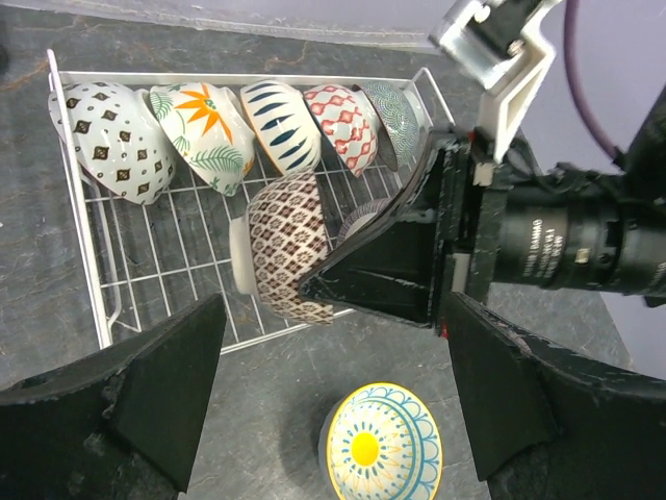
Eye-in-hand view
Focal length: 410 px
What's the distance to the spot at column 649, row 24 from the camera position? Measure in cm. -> Estimated at 63.1 cm.
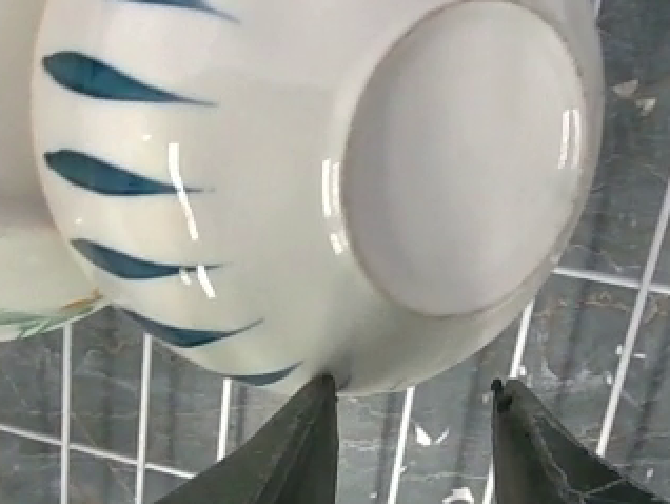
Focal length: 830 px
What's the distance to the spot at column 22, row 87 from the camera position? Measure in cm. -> Estimated at 15.0 cm.
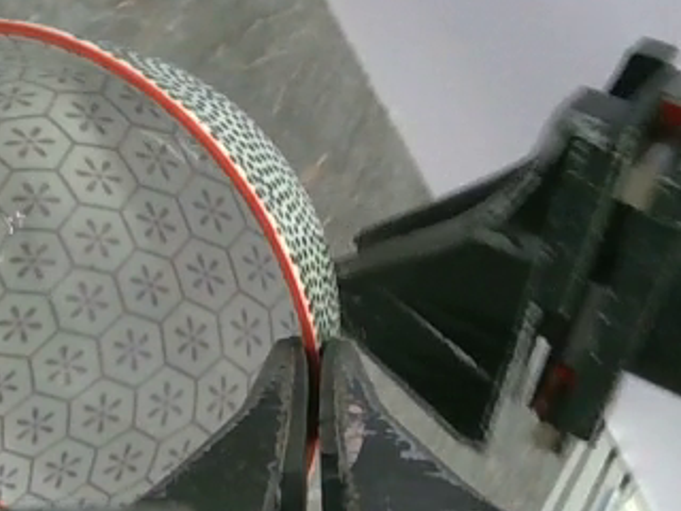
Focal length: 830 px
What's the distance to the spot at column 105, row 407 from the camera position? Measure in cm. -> Estimated at 18.4 cm.
